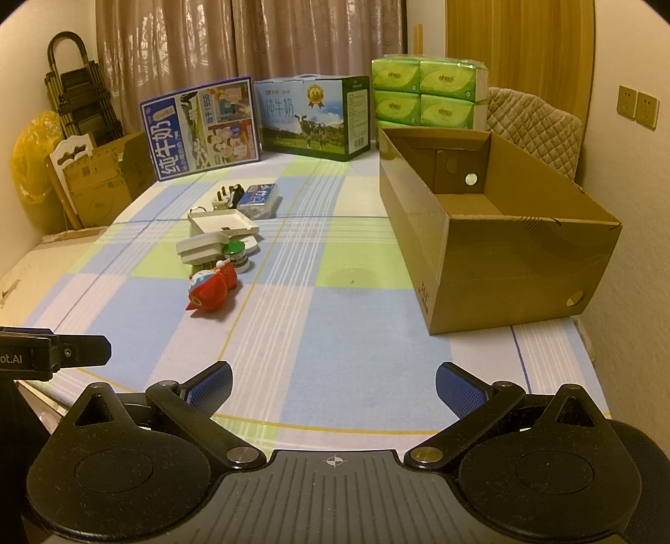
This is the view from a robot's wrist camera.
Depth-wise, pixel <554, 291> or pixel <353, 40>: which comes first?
pixel <554, 291>
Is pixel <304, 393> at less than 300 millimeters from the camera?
yes
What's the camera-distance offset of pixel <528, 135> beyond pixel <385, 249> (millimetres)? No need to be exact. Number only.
260
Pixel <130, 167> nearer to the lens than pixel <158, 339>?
no
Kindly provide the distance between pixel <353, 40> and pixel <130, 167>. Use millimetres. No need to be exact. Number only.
1218
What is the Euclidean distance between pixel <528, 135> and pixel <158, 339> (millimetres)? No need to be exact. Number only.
963
